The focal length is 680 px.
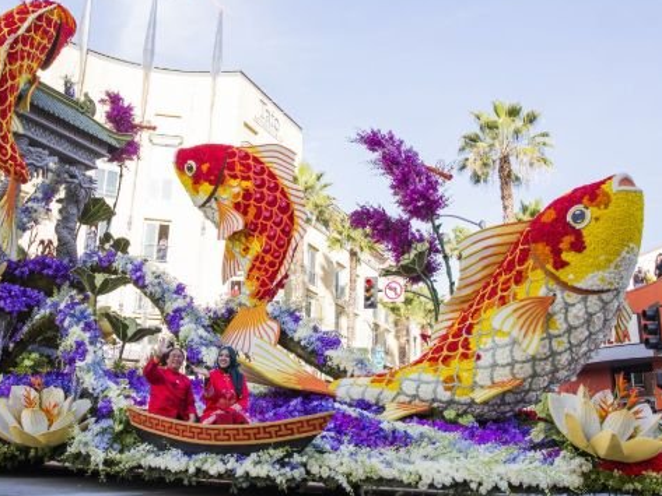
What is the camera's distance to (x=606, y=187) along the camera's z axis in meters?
7.28

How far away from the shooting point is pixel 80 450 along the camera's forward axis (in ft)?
21.7

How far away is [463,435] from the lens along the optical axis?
6.97m

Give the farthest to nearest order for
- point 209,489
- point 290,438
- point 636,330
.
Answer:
point 636,330 > point 209,489 > point 290,438

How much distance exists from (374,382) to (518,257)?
2.15m

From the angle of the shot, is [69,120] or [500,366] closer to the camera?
[500,366]

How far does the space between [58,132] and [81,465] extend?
5576 mm

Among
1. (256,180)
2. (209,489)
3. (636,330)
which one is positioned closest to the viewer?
(209,489)

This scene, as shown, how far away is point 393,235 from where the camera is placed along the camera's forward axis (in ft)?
38.8

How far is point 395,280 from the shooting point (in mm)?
17892

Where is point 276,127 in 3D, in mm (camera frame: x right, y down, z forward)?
(-2933, -6447, 35907)

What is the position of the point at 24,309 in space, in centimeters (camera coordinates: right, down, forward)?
(-410, 83, 883)

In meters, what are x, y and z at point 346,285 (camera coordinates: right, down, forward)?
(0.93, 2.35, 42.48)

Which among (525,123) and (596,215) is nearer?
(596,215)

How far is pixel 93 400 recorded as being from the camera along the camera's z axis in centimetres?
735

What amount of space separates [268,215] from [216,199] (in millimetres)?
784

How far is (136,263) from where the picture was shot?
350 inches

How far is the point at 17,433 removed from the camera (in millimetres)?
6665

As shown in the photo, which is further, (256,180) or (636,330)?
(636,330)

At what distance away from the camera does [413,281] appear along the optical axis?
11886mm

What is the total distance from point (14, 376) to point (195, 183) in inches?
132

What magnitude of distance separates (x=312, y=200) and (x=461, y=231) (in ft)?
25.7

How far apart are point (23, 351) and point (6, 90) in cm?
367
